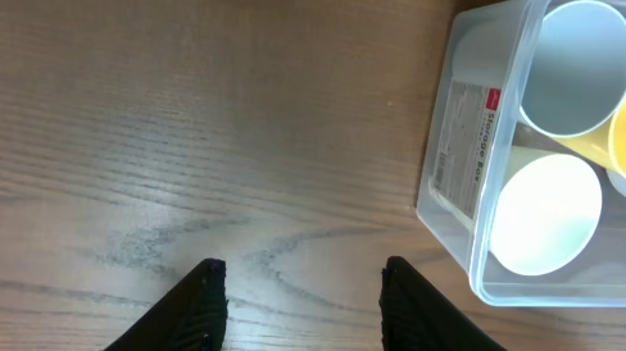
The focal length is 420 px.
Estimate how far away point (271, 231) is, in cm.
31.1
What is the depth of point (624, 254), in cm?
38.3
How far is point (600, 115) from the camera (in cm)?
24.1
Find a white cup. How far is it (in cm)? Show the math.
Pixel: (549, 203)
Edges: (535, 274), (559, 154)
Apparent size = sqrt((559 - 535)^2 + (274 - 154)^2) = 122 px
True size ≈ 7.6 cm
Distance from the camera = focal length * true size / apparent size = 420 * 7.6 / 122 = 26.2 cm
